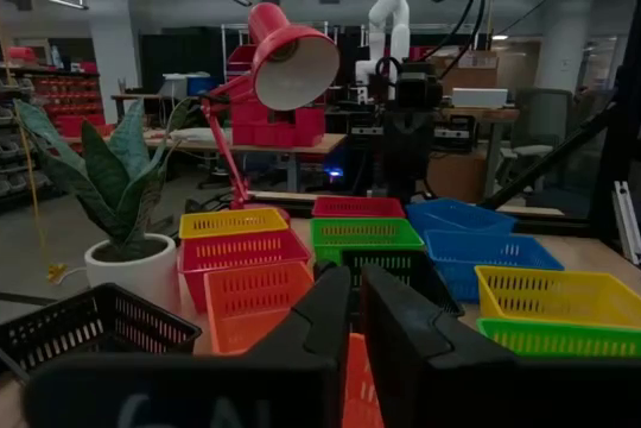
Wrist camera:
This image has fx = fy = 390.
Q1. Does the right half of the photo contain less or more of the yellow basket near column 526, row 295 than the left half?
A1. more

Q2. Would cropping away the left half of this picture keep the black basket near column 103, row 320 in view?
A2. no

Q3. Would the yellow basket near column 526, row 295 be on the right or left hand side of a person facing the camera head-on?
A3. left

